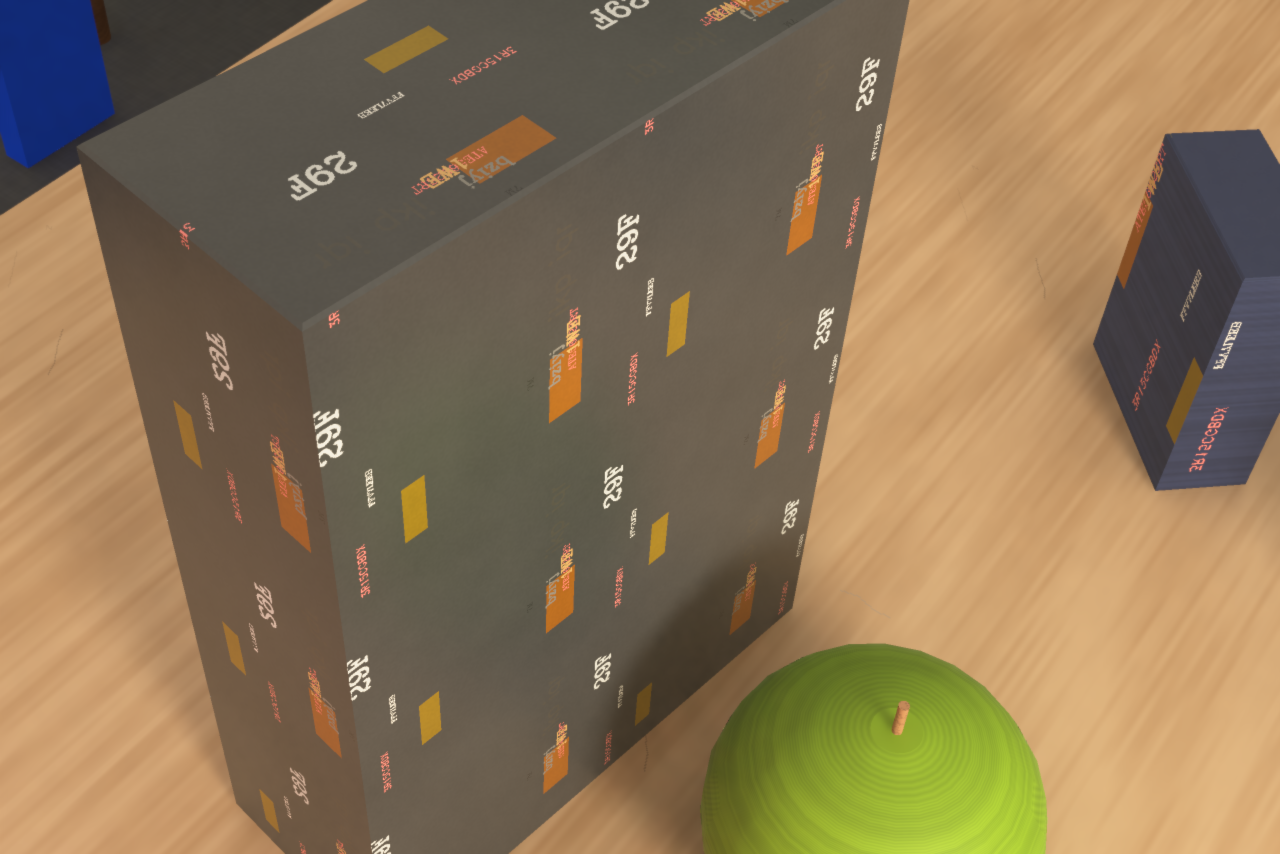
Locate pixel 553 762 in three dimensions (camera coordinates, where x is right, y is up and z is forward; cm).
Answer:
(-2.2, -8.4, 43.8)

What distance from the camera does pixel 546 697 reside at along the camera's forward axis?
0.41 metres

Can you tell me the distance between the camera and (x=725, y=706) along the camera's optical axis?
484 mm

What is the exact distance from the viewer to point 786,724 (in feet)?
1.31

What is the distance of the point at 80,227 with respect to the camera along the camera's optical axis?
601mm

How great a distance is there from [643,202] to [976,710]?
6.12 inches

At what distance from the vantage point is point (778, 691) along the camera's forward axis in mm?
410

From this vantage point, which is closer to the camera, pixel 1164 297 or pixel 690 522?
pixel 690 522

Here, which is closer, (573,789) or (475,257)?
(475,257)

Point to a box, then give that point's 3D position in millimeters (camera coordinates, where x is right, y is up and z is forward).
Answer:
[1200, 311], at (162, 33, 504)

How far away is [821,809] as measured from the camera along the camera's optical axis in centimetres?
38.5

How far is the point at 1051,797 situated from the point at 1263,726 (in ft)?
0.22

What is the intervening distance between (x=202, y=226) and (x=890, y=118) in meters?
0.43

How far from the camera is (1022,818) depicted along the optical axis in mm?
394

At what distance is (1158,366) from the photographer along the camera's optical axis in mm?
535

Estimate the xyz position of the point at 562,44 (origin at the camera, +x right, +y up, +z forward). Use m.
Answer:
(-0.014, 0.070, 0.318)

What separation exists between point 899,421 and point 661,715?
0.14 m

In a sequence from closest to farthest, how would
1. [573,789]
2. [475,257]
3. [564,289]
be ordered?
[475,257], [564,289], [573,789]
